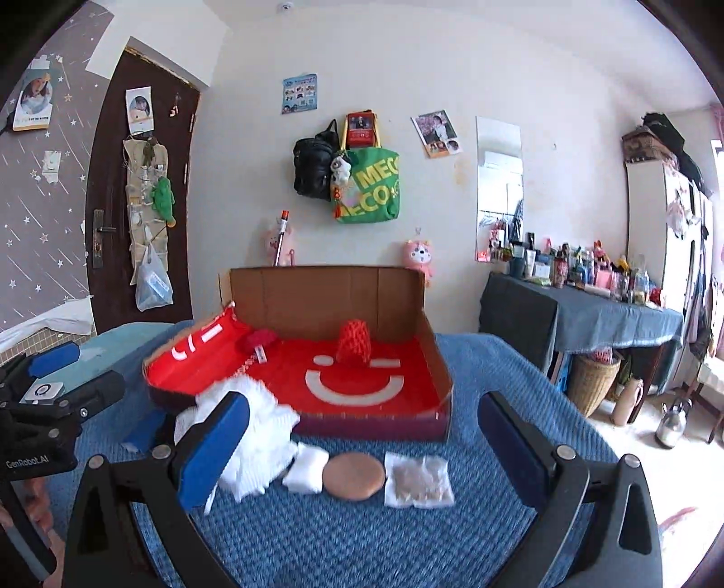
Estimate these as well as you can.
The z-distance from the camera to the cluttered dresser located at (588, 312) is 802mm.
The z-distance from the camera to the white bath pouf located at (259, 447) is 175mm.
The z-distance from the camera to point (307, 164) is 1146mm.
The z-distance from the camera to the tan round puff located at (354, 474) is 209mm.
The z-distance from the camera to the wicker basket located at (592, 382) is 1081mm.
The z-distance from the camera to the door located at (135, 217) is 941mm.
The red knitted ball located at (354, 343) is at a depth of 404mm.
